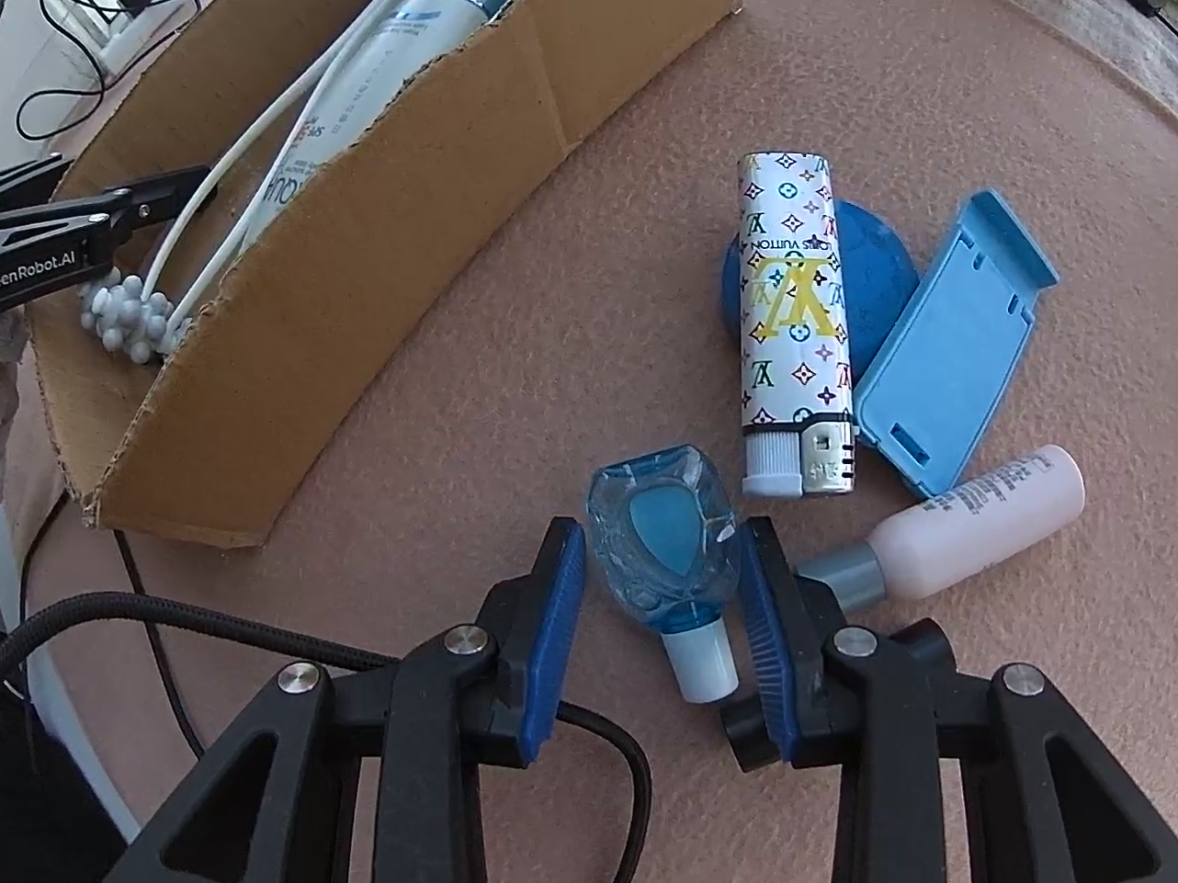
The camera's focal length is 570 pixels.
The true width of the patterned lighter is 2.2 cm.
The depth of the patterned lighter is 11.4 cm.
